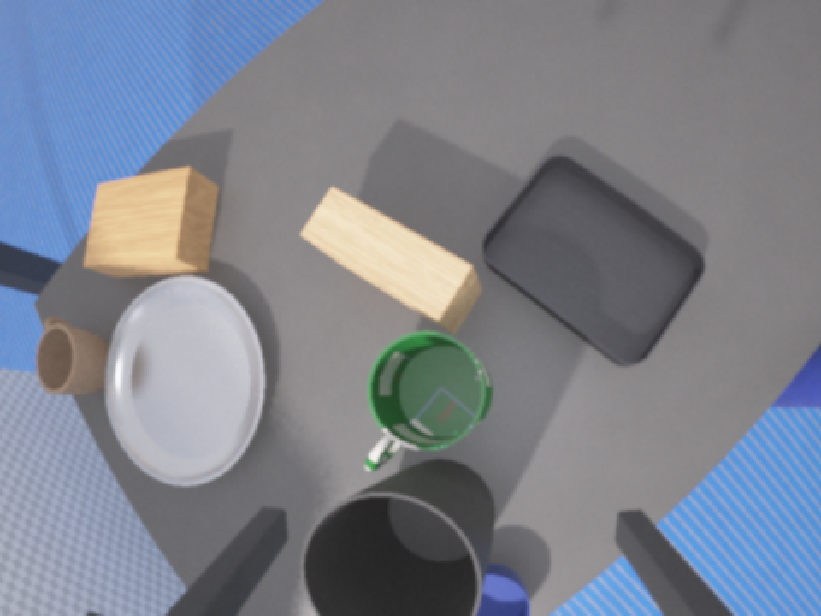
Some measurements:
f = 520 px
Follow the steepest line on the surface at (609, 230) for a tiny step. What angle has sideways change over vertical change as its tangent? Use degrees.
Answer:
90°
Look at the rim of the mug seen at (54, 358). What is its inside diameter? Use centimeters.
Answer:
7.1 cm
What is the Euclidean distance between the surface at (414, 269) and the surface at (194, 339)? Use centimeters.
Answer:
28.2 cm
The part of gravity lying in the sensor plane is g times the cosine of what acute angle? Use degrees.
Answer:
74°
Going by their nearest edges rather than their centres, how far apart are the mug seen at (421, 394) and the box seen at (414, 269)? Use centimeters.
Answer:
0.9 cm
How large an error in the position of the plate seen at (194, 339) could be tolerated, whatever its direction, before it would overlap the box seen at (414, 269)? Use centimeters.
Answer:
10.3 cm
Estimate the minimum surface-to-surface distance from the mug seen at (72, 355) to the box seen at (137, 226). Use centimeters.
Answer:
7.0 cm
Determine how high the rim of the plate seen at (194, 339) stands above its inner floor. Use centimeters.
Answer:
1.9 cm
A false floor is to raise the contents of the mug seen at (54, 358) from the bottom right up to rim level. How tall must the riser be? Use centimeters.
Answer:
6.3 cm
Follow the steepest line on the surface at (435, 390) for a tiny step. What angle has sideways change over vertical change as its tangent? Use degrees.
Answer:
90°
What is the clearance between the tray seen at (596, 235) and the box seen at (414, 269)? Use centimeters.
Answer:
1.9 cm
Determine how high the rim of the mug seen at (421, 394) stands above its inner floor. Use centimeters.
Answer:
8.9 cm
